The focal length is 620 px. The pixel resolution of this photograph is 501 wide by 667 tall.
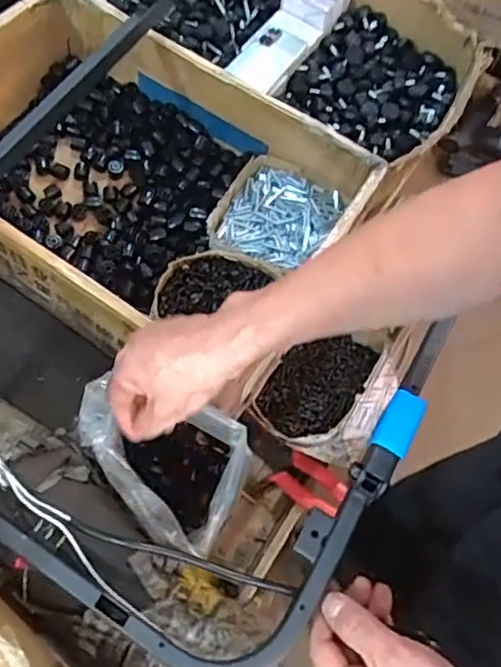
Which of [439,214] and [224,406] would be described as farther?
[224,406]

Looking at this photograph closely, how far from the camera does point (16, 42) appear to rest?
79.3 centimetres

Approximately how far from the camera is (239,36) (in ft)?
3.21

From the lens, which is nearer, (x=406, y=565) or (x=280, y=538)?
(x=280, y=538)

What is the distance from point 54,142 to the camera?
0.89 metres

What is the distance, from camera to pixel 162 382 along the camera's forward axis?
0.50 m

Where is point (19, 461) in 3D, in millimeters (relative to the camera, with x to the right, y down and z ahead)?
(-203, 111, 548)

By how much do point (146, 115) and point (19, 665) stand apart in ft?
2.31

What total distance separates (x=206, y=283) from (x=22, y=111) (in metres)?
0.41

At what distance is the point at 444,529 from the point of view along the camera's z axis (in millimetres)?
785

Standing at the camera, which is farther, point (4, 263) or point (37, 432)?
point (4, 263)

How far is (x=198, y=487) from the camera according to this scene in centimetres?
68.1

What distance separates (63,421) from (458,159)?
73.8cm

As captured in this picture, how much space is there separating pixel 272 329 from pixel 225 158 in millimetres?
476

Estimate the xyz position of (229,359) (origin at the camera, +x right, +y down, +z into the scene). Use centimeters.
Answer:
(-1.7, 1.9, 48.7)

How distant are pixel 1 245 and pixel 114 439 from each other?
257mm

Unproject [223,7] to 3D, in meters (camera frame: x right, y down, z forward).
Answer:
(-0.046, -0.552, 1.010)

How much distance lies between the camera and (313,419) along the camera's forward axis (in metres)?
0.75

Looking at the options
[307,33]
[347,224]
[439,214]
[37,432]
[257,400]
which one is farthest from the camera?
[307,33]

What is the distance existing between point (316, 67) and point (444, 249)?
2.042 ft

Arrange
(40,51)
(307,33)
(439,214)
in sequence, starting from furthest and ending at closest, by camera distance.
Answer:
1. (307,33)
2. (40,51)
3. (439,214)

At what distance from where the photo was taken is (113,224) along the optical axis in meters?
0.86

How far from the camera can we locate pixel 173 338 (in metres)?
0.50
